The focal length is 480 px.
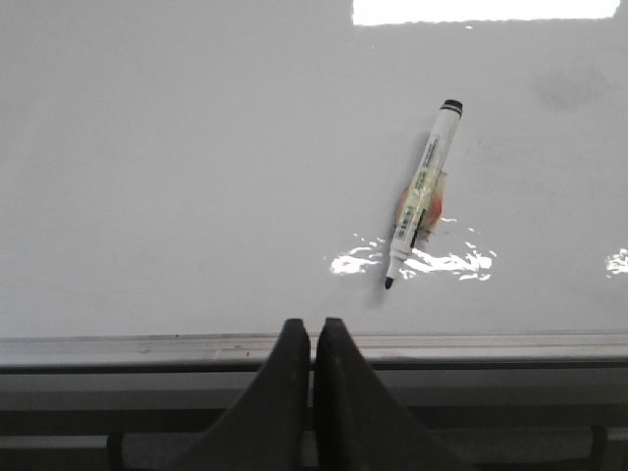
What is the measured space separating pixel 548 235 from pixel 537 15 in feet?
0.555

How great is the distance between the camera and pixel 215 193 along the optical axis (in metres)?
0.341

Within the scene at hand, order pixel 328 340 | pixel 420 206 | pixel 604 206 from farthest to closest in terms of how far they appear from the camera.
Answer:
pixel 604 206, pixel 420 206, pixel 328 340

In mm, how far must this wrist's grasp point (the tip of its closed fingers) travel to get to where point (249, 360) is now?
219

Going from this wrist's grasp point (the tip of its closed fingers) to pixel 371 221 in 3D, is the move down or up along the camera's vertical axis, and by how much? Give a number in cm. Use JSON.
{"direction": "up", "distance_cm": 2.9}

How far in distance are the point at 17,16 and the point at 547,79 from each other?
0.396 meters

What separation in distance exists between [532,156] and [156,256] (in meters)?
0.276

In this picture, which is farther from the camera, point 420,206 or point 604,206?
point 604,206

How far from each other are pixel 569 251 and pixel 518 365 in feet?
0.286

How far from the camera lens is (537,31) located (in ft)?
1.211

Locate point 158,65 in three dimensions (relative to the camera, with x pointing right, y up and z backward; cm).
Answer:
(-11.5, 11.1, -35.7)

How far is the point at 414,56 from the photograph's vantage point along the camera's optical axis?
1.192 feet

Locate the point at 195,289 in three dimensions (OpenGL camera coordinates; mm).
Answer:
(-81, -50, -329)

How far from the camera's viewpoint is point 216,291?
32.9cm

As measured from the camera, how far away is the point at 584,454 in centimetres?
40.5

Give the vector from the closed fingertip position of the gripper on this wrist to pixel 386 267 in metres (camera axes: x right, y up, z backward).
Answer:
(0.050, -0.003, -0.220)

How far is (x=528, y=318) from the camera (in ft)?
1.094

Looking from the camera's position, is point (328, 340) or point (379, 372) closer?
point (328, 340)

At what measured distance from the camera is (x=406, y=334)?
13.02 inches

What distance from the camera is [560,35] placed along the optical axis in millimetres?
369

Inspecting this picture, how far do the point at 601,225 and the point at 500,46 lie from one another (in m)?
0.149

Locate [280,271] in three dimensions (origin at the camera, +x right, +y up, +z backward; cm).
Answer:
(-2.4, -3.8, -33.3)

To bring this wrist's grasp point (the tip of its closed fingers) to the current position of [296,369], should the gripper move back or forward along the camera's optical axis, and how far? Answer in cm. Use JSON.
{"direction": "back", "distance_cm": 2.8}

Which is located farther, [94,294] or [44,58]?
[44,58]

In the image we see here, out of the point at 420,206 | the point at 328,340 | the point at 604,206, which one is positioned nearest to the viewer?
the point at 328,340

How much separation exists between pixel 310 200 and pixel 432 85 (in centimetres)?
12.5

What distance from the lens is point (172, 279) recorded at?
330mm
